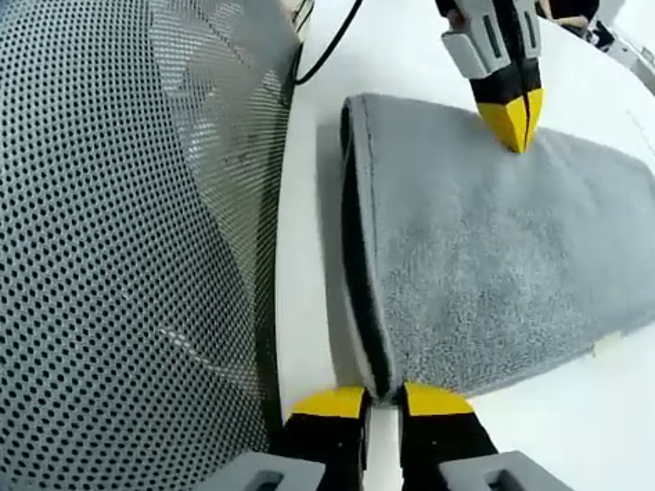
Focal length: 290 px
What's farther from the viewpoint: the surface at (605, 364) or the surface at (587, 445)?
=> surface at (605, 364)
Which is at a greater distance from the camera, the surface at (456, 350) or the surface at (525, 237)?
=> surface at (525, 237)
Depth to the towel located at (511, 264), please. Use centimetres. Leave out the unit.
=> 12.8
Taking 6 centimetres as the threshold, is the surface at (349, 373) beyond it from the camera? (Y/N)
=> Y.
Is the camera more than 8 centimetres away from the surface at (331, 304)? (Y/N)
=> Y.
